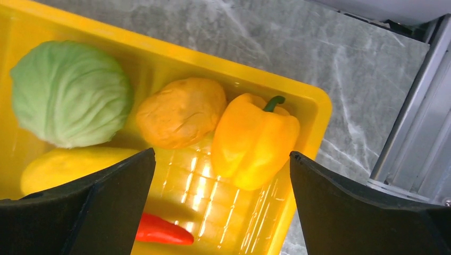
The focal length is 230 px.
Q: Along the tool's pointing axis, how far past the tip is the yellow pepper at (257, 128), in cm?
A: 3.8
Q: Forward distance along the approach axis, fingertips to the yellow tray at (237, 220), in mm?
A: 8
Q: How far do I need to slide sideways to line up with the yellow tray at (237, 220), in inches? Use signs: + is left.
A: -0.6
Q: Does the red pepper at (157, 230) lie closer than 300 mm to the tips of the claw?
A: yes
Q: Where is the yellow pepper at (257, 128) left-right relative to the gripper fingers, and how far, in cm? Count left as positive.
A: -2.8
